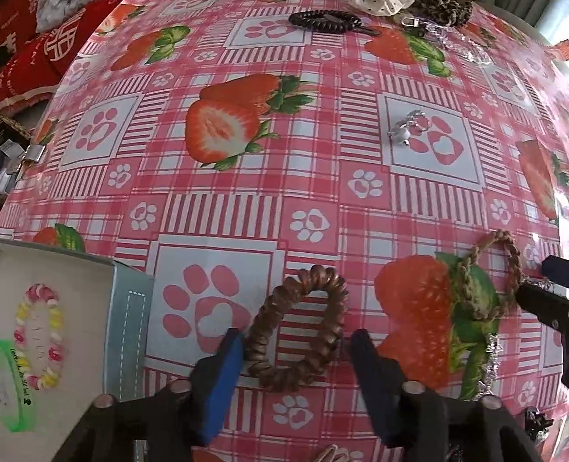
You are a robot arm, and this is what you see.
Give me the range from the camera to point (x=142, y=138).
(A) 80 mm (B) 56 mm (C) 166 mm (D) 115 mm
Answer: C
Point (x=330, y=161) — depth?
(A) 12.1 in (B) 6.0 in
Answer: B
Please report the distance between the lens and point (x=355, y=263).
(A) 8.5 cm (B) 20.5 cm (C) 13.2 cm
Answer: C
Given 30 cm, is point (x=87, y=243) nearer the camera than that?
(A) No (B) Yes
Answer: B
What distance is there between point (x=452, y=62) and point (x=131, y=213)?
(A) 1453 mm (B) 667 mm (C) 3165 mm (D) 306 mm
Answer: D
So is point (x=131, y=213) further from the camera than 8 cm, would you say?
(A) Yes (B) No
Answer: A
